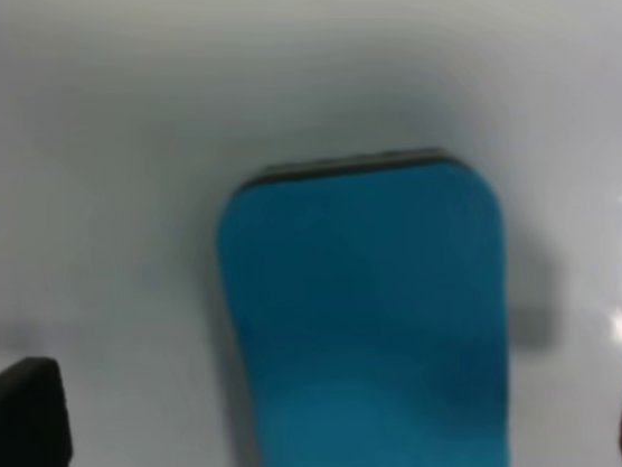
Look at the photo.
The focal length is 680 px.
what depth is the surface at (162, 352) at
about 0.152 m
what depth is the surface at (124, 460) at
about 0.156 m
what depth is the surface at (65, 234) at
about 0.145 m
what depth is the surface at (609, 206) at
about 0.148 m
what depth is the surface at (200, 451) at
about 0.156 m
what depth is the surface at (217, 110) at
about 0.140 m
